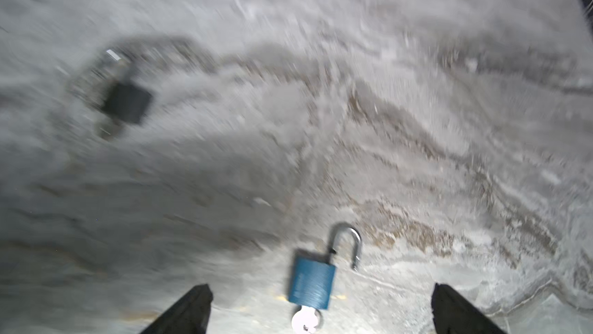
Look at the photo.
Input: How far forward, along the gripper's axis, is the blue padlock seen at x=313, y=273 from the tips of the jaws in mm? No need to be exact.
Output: Roughly 81 millimetres.
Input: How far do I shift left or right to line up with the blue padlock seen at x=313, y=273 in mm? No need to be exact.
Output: It comes to 6 millimetres to the left.
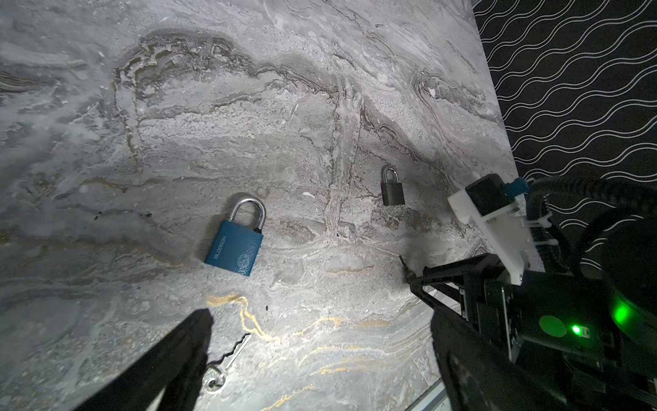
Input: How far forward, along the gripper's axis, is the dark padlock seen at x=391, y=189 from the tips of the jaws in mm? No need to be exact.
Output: Roughly 211 millimetres.
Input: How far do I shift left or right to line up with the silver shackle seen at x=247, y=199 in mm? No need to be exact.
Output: It comes to 66 millimetres to the left.
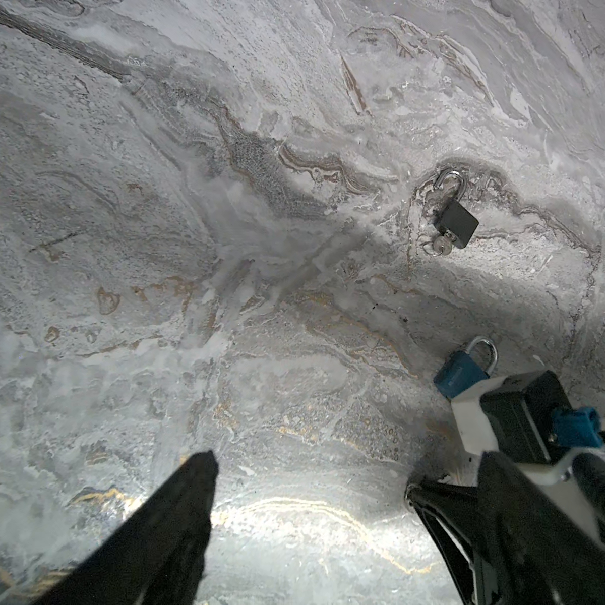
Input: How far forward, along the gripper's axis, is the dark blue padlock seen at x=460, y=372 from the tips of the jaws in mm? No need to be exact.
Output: Roughly 150 millimetres.
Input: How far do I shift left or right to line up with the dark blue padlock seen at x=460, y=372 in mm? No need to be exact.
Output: It comes to 91 millimetres to the right.
